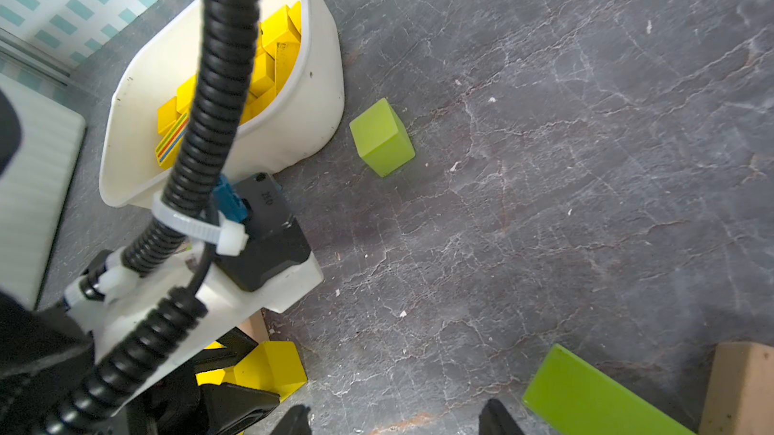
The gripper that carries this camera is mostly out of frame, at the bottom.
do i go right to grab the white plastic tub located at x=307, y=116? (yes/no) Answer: no
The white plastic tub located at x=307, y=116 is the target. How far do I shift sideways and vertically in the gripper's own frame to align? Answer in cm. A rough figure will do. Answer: Shift 6cm left and 6cm up.
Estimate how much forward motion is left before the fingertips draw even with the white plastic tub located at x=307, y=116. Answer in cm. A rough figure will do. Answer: 18cm from the fingertips.
